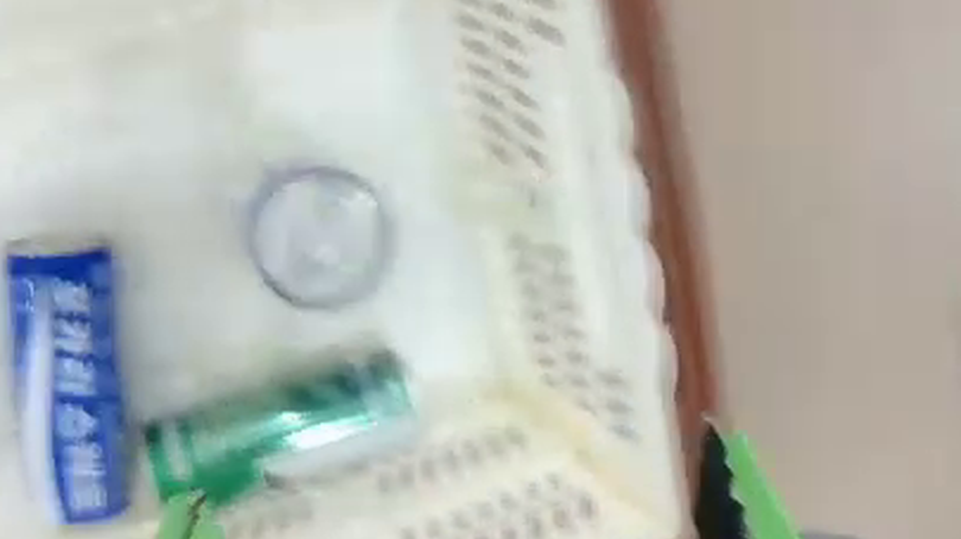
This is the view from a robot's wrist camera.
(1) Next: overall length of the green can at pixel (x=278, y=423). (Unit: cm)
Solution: ~12.7 centimeters
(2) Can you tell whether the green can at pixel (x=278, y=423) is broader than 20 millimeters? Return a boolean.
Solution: True
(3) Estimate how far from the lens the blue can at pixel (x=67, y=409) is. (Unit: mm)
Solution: ~367 millimeters
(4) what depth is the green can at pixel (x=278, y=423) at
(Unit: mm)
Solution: ~395 millimeters
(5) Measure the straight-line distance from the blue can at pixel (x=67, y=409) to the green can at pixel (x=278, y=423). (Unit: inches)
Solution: ~3.9 inches
